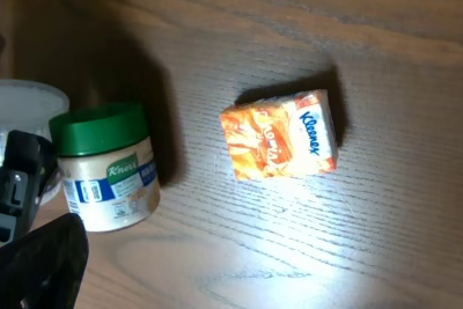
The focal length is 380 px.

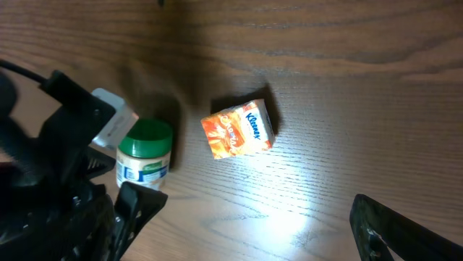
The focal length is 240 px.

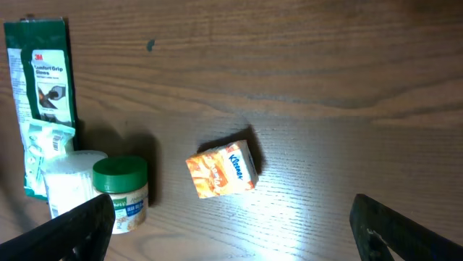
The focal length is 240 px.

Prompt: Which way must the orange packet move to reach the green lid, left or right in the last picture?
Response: Left.

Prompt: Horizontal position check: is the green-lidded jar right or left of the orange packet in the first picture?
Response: Left.

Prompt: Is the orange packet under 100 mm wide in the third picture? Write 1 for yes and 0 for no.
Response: 1

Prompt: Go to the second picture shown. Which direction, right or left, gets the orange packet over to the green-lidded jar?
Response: Left.

